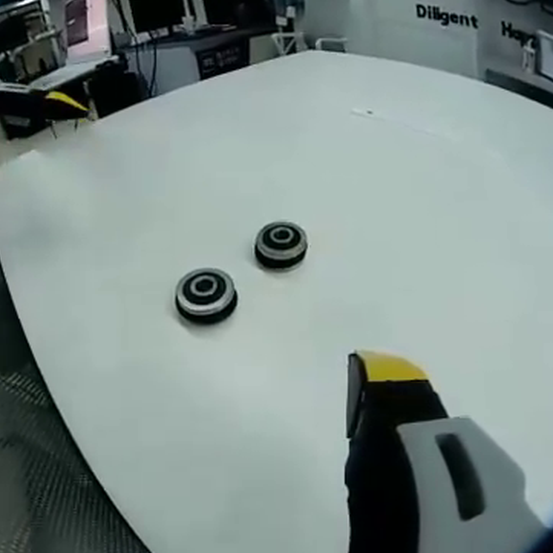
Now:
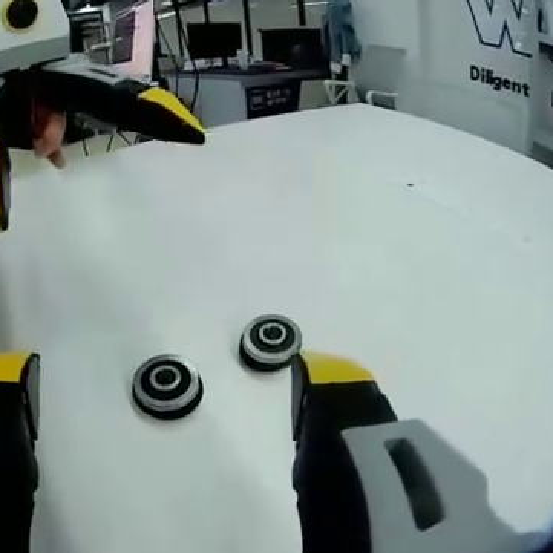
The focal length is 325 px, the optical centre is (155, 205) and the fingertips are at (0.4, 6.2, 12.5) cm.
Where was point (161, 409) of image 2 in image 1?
[205, 314]
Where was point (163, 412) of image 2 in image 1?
[207, 315]
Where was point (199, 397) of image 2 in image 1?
[235, 298]
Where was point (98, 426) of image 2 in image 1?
[152, 344]
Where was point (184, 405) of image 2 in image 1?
[224, 306]
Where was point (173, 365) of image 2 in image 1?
[209, 275]
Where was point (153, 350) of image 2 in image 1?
[186, 268]
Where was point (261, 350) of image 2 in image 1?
[274, 248]
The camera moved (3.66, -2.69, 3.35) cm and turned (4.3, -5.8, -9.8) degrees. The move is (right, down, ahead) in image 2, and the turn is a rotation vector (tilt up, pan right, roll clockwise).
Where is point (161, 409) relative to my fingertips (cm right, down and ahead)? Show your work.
Match in image 1: (205, 314)
Lens distortion: significant, but it mostly cancels in the depth
Without the rotation = (205, 314) rotated by (-4.3, 5.8, 9.8) degrees = (219, 354)
Parallax in x = 219 - 161 = 58 px
Pixels from centre = 219 - 155 = 64 px
Depth = (focal length * move right - pixels from centre * move ahead) / parallax = (325 * 3.66 - 64 * 3.35) / 58 = (1189.5 - 214.4) / 58 = 975.1 / 58 = 16.8 cm
Right of the camera: about 0.3 cm
Down from the camera: about 12.3 cm
From the fingertips = (right, down, depth) - fingertips = (0.3, 12.3, 16.8) - (0.4, 6.2, 12.5) = (-0.1, 6.1, 4.3) cm
Between the fingers? no
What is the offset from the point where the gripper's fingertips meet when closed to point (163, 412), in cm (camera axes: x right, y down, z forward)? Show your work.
Match in image 1: (207, 315)
Lens distortion: significant, but it mostly cancels in the depth
Without the rotation = (207, 315) rotated by (-4.3, 5.8, 9.8) degrees = (221, 356)
Parallax in x = 221 - 163 = 58 px
Pixels from centre = 221 - 155 = 66 px
Depth = (focal length * move right - pixels from centre * move ahead) / parallax = (325 * 3.66 - 66 * 3.35) / 58 = (1189.5 - 221.1) / 58 = 968.4 / 58 = 16.7 cm
Right of the camera: about 0.4 cm
Down from the camera: about 12.4 cm
From the fingertips = (right, down, depth) - fingertips = (0.4, 12.4, 16.7) - (0.4, 6.2, 12.5) = (0.0, 6.2, 4.2) cm
Between the fingers? no
